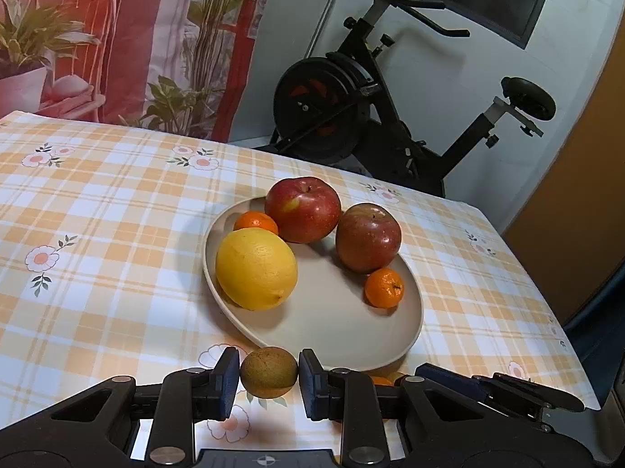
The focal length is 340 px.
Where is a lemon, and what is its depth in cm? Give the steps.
Position in the image: (255, 262)
Edges: (256, 228), (256, 310)
Size in pixels = 310 − 228 = 82 px
Physical size ≈ 5.8 cm
Depth = focal length × physical size / size in pixels = 340 × 5.8 / 82 = 24.0 cm
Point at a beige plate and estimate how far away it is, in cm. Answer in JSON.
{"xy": [325, 315], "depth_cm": 27.2}
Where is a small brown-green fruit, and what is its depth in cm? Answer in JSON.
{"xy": [267, 372], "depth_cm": 14.0}
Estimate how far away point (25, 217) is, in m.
0.258
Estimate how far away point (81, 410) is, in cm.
7.8
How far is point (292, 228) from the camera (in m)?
0.295
